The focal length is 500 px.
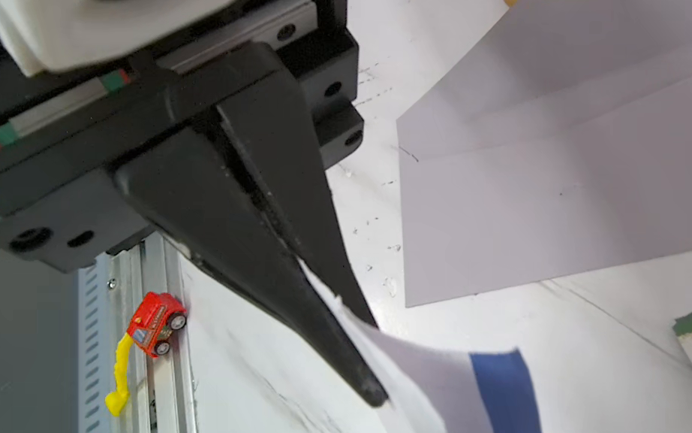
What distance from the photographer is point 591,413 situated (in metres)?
0.234

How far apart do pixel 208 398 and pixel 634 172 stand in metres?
0.331

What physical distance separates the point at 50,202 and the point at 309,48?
0.227ft

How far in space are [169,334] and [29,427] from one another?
0.615ft

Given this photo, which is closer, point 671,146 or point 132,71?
point 132,71

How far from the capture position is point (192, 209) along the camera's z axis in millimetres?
119

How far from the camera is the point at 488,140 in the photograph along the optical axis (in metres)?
0.322

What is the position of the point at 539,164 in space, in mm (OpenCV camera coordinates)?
(120, -31, 295)

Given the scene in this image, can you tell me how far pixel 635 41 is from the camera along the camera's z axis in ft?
0.923

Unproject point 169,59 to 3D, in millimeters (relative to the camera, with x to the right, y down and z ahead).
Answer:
(-40, -35, 134)

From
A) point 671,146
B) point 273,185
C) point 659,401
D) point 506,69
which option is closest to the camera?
point 273,185

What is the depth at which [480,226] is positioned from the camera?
30.6 centimetres

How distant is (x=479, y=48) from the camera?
1.154 feet

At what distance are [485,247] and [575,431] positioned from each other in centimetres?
11.0

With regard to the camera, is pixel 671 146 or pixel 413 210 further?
pixel 413 210

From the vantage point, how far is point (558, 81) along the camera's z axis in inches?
11.99

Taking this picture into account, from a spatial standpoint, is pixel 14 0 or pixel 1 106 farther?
pixel 1 106

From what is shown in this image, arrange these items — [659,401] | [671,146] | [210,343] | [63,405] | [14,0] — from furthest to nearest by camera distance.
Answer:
[63,405] → [210,343] → [671,146] → [659,401] → [14,0]

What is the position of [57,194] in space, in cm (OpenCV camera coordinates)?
(-5.7, -0.4, 11.9)

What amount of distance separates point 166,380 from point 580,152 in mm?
353

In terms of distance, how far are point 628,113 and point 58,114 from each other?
0.271 meters

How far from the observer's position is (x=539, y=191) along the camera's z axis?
290 millimetres

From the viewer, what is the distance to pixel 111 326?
495mm
